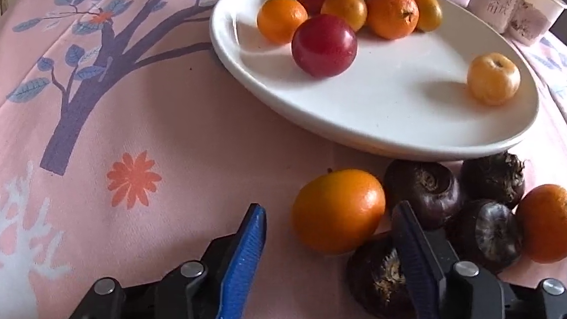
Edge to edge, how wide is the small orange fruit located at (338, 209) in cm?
3.9
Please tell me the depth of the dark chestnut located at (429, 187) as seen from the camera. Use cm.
14.3
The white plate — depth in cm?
19.7
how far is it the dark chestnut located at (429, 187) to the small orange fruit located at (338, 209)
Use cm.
5.6
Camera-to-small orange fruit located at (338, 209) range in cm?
11.3
